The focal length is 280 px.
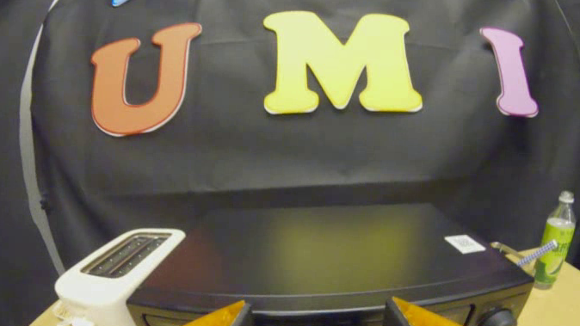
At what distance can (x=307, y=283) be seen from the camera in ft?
0.603

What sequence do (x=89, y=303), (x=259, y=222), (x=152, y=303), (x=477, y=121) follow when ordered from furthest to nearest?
(x=477, y=121) > (x=259, y=222) > (x=89, y=303) > (x=152, y=303)

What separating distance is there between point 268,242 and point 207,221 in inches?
4.39

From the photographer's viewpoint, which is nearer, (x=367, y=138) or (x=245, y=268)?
(x=245, y=268)

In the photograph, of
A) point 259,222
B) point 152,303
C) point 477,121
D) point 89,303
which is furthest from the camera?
point 477,121

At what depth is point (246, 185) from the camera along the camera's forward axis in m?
0.564

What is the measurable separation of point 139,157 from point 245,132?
9.86 inches

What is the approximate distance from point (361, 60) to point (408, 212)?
426 millimetres

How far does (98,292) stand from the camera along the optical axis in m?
0.203

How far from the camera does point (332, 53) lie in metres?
0.590

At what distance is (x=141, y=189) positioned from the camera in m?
0.571

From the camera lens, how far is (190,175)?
22.40 inches

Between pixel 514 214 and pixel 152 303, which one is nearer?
pixel 152 303

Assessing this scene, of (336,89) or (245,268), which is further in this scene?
(336,89)

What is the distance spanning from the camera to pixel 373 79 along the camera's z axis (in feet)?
1.904

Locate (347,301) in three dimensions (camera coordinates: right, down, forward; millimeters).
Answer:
(35, 100, 156)

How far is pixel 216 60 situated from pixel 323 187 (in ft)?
1.313

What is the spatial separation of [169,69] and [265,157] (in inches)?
13.34

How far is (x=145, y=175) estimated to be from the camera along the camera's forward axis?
0.571 metres

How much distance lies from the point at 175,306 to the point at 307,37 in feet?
2.081

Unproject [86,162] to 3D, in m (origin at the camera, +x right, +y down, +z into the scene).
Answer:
(-0.511, -0.028, 0.574)

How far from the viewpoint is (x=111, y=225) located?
577 mm

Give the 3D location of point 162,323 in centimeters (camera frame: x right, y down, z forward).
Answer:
(-9.8, 12.7, 15.8)
